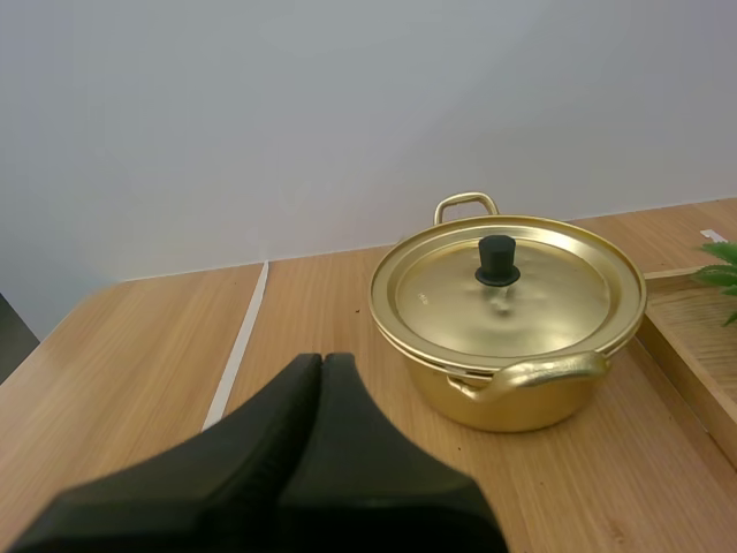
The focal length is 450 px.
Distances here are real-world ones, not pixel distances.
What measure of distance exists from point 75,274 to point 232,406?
334 millimetres

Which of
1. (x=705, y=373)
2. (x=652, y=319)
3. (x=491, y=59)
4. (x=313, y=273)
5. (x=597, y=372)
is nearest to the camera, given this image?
(x=597, y=372)

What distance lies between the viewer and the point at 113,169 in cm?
46.5

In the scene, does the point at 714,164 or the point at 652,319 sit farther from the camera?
the point at 714,164

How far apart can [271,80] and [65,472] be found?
358mm

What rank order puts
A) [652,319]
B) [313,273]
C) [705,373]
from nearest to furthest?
1. [705,373]
2. [652,319]
3. [313,273]

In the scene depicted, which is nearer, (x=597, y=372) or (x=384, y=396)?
(x=597, y=372)

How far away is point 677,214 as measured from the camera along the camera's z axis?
47.1 cm

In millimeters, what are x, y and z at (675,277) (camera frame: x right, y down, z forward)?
(233, 1, 347)

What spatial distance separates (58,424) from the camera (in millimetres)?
345

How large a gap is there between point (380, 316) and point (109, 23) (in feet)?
1.191

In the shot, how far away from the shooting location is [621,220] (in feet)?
1.574

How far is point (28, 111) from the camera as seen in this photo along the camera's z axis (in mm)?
433

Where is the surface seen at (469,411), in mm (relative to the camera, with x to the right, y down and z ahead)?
(55, 82, 267)

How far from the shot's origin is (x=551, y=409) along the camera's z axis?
25.9cm

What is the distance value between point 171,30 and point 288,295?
0.264 meters

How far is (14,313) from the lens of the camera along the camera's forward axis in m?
0.564

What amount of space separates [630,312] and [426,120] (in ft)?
0.897

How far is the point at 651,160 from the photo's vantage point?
18.10 inches

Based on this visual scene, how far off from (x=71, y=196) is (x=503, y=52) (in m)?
0.468

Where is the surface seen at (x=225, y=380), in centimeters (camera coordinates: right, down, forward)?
(-12.2, 8.5, 36.0)

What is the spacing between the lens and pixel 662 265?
1.319ft

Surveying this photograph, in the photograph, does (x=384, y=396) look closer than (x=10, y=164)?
Yes
